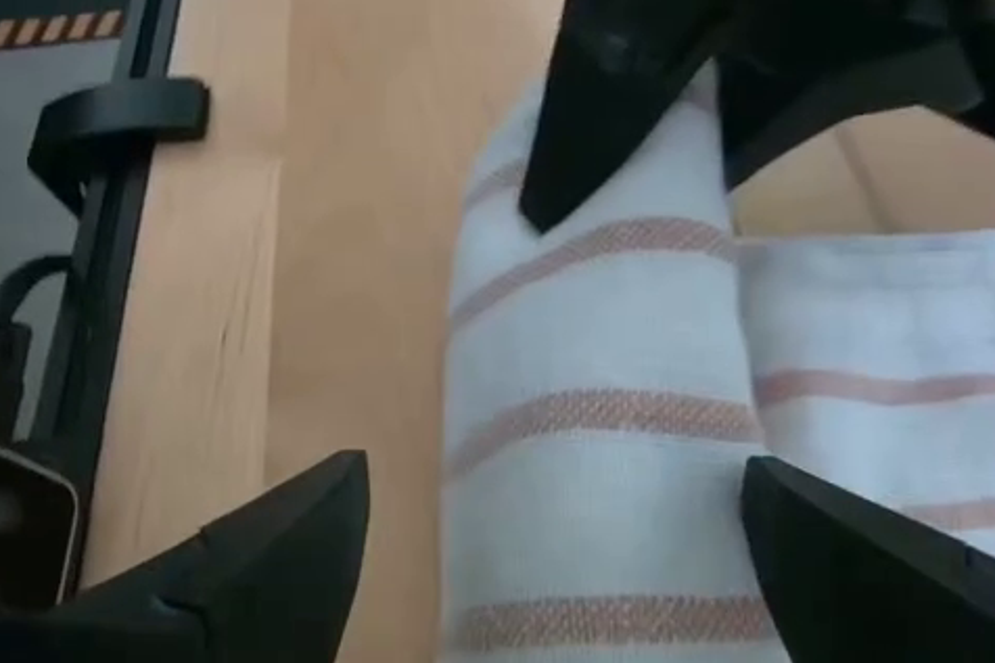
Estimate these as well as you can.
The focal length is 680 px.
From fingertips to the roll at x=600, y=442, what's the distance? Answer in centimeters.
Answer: 0.8 cm
